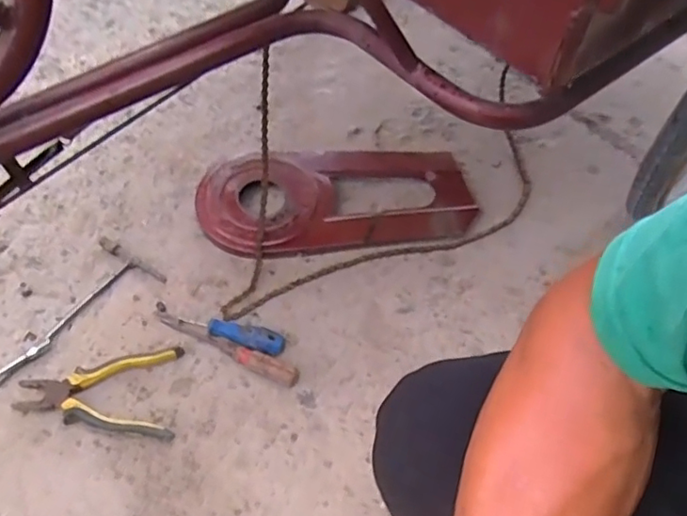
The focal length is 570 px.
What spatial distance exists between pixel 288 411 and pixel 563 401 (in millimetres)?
461

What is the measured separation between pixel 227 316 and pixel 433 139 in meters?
0.494

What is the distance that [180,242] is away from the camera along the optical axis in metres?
0.837

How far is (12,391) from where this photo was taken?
2.232ft

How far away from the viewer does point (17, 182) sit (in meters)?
0.596

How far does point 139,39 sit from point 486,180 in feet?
2.475

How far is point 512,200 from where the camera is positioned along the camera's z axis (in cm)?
91.4

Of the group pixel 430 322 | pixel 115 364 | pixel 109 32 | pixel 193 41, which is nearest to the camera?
pixel 193 41

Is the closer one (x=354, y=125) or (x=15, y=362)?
(x=15, y=362)

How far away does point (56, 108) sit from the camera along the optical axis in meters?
0.549

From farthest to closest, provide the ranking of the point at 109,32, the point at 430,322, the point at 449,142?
1. the point at 109,32
2. the point at 449,142
3. the point at 430,322

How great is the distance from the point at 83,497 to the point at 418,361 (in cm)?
42.3

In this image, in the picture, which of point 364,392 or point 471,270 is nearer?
point 364,392

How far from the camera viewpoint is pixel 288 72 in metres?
1.127

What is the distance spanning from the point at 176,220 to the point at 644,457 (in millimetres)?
722

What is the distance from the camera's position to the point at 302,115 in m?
1.039

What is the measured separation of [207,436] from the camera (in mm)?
669

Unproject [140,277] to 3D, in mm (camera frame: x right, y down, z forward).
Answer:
(-284, 27, 798)

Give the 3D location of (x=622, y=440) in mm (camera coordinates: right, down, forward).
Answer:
(135, 88, 276)

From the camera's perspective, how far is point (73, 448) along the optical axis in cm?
65.0

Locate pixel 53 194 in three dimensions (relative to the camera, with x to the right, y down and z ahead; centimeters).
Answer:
(-44.9, -9.8, 88.0)

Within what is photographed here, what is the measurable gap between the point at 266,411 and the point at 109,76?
41.3cm
